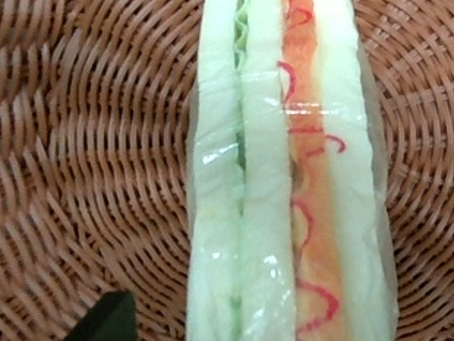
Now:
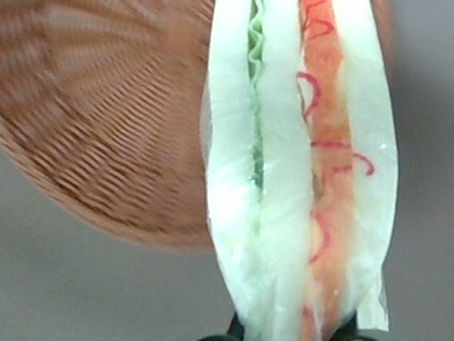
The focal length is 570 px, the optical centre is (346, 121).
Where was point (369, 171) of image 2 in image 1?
moved
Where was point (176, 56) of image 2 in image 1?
hidden
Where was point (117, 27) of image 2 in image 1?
[189, 96]
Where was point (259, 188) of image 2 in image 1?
moved
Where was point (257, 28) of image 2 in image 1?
moved
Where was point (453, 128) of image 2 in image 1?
out of view
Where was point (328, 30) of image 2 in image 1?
moved
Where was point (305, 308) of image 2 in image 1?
moved
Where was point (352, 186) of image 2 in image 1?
moved
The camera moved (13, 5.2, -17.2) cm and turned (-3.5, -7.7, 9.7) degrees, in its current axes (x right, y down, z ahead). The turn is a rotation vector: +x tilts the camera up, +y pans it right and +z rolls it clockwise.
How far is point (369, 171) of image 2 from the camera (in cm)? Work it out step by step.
Match in image 1: it moved, so can't triangulate
Depth by eye ≈ 13.4 cm
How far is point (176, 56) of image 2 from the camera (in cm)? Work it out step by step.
Match in image 1: hidden, so can't triangulate
Depth by eye ≈ 40.9 cm
